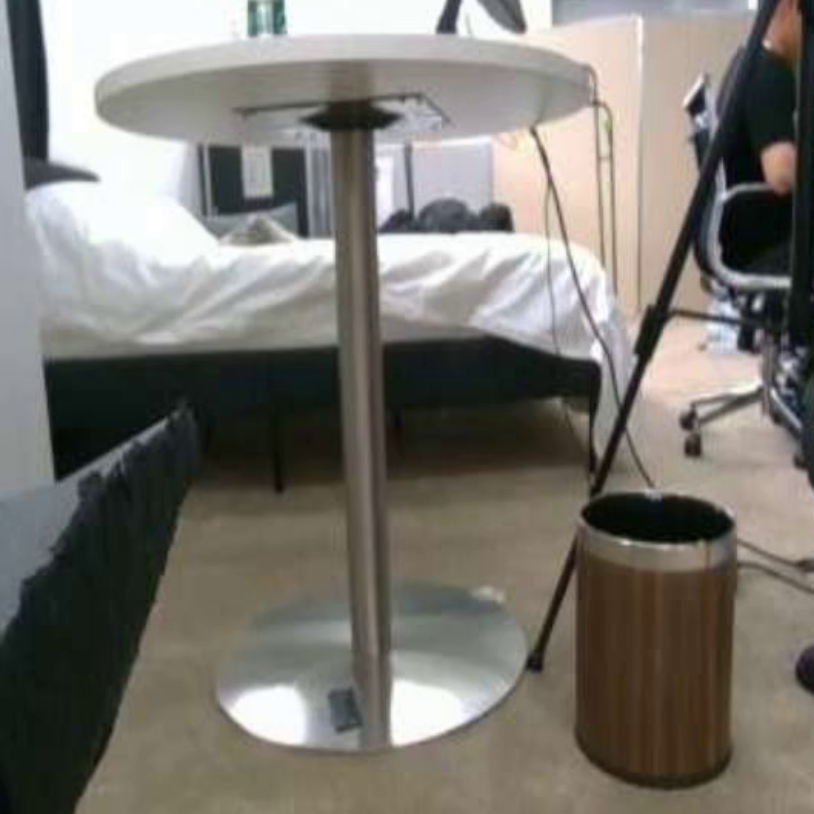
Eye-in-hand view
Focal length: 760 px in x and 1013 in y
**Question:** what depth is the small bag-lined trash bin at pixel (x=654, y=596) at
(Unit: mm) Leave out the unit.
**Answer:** 910

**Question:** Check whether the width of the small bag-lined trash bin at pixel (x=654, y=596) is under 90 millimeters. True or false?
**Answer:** False

